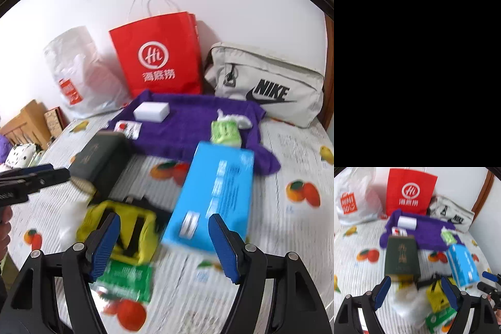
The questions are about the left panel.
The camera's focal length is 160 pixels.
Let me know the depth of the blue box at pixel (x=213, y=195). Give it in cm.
17.2 cm
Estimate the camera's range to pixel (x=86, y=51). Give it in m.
0.320 m
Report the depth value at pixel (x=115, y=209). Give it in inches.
8.1 in
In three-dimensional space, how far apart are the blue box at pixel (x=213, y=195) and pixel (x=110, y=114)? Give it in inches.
17.5 in
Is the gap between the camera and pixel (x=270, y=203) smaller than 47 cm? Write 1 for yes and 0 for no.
1
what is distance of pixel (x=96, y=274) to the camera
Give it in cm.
6.1 cm
